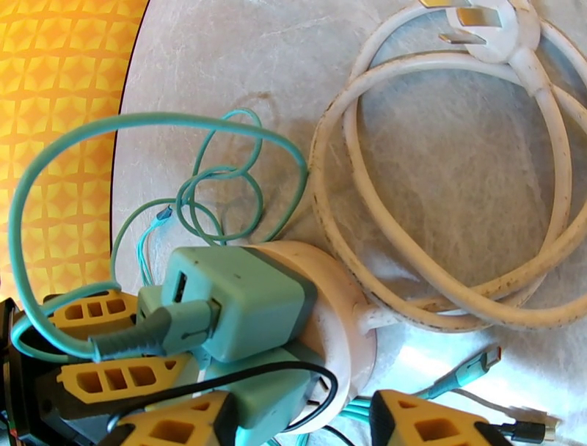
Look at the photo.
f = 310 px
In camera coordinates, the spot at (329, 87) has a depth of 0.141 m.
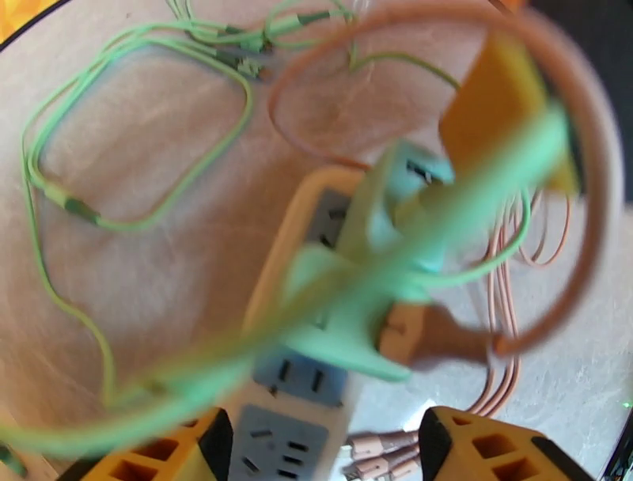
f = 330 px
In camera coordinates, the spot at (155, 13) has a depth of 0.176 m.
